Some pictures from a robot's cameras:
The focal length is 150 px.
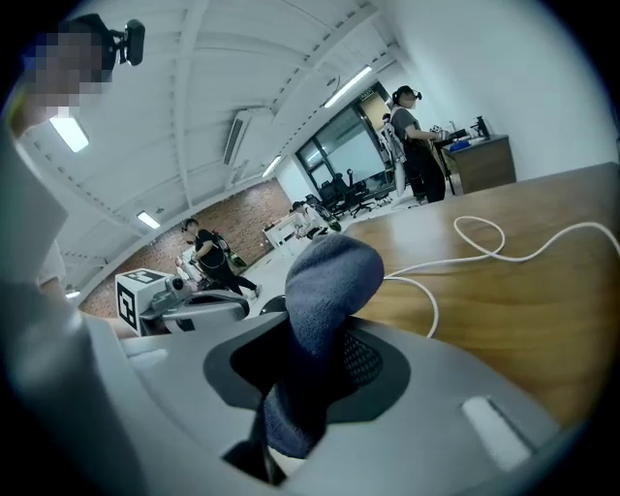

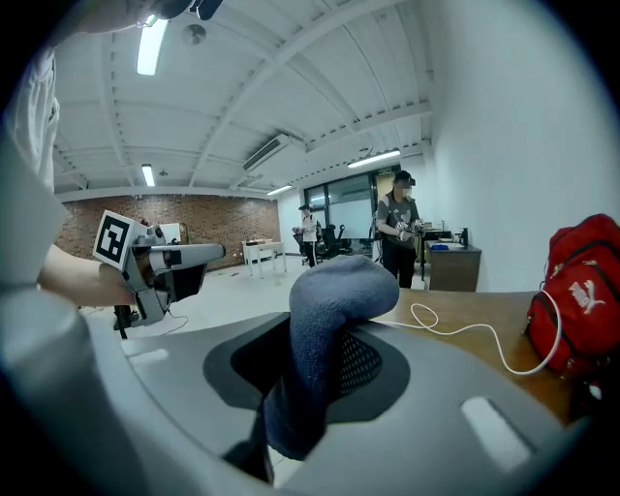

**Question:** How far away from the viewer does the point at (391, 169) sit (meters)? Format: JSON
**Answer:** {"value_m": 3.56}

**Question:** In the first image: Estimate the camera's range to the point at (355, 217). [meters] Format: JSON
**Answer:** {"value_m": 3.25}

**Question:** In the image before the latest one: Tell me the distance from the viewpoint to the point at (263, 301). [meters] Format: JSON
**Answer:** {"value_m": 2.17}

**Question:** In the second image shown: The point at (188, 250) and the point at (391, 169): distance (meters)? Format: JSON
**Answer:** {"value_m": 4.65}

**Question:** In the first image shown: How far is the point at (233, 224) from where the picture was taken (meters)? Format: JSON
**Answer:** {"value_m": 4.57}

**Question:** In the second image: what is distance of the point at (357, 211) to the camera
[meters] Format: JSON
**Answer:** {"value_m": 4.46}

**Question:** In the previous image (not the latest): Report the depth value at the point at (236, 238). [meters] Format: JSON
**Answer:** {"value_m": 4.57}

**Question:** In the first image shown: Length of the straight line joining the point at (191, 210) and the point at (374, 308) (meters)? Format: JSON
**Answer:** {"value_m": 5.36}

